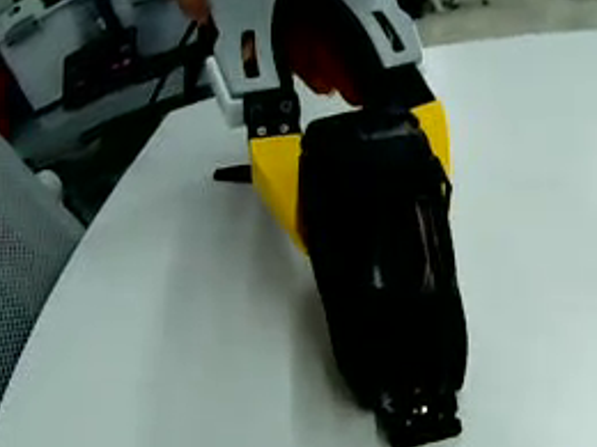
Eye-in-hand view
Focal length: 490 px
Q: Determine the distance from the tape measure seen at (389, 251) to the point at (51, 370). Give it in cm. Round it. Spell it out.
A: Twenty-one centimetres.
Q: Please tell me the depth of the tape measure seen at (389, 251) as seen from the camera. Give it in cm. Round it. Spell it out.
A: Fifteen centimetres.
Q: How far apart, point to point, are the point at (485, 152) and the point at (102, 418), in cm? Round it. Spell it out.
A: Twenty-eight centimetres.
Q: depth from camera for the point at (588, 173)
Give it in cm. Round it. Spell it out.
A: Twenty-five centimetres.
